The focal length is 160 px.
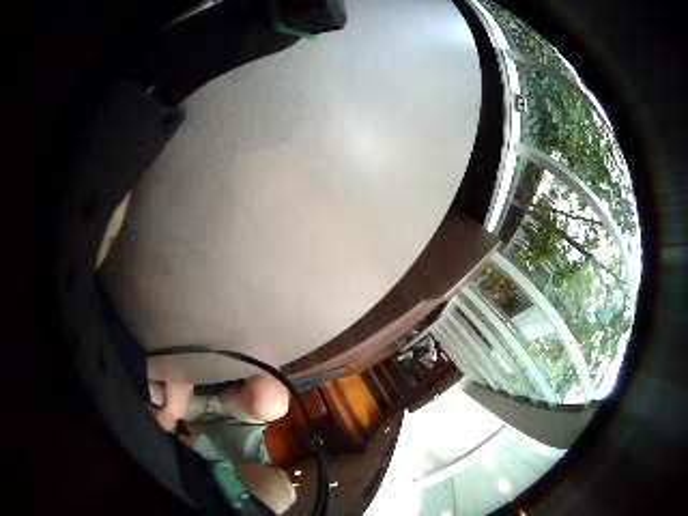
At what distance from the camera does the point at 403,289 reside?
31.37 inches

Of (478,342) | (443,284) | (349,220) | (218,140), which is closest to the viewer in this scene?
(218,140)

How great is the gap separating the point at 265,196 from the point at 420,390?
7.801 meters

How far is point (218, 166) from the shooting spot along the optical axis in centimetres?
8.3

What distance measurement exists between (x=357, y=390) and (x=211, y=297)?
7.172m

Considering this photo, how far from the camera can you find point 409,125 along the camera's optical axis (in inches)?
5.08

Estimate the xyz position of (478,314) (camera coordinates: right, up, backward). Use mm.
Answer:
(2297, -1180, -2257)

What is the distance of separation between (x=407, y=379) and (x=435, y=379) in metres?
1.148

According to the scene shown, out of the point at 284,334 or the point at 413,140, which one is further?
the point at 284,334

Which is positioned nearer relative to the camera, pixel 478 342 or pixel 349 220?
pixel 349 220

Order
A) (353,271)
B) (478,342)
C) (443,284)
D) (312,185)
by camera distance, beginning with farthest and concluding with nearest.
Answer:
(478,342) → (443,284) → (353,271) → (312,185)

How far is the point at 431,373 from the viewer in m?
5.026

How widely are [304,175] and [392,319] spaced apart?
0.757 meters

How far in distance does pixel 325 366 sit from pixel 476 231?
1211 mm

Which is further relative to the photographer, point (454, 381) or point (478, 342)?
point (454, 381)

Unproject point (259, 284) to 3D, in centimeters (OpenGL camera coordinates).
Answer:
(-9.8, -3.9, -16.0)

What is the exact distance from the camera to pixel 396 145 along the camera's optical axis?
138 mm

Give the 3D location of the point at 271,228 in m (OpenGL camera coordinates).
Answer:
(-0.067, 0.017, -0.133)

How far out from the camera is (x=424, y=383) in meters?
4.859

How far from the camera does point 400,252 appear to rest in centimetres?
25.3

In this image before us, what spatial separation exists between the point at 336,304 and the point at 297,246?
141 millimetres

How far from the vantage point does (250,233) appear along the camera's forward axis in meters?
0.125

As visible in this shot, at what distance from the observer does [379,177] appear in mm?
153
